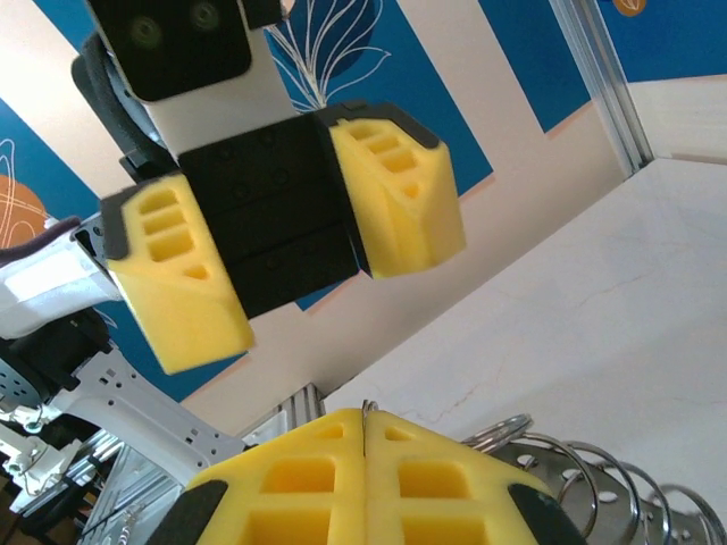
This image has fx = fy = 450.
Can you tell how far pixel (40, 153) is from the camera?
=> around 63.9cm
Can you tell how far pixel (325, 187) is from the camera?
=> around 17.3cm
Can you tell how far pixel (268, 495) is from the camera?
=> around 6.1cm
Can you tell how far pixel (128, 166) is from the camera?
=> around 24.7cm
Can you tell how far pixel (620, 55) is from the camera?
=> around 70.0cm
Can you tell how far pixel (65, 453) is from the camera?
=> around 122.2cm
